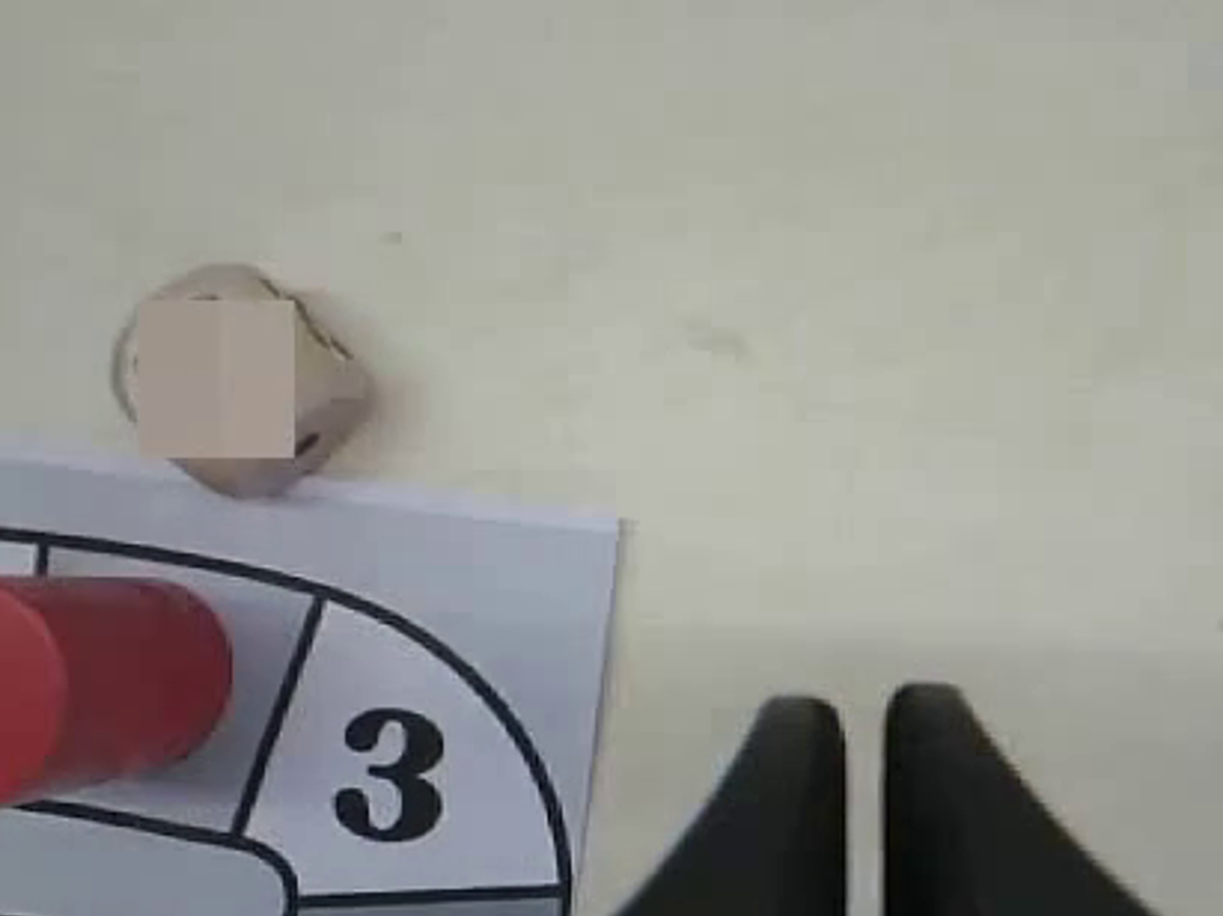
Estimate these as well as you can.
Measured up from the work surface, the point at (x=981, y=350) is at 0.0 cm.
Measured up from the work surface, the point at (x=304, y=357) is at 2.7 cm.
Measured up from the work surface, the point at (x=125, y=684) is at 3.8 cm.
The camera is 26.0 cm above the work surface.
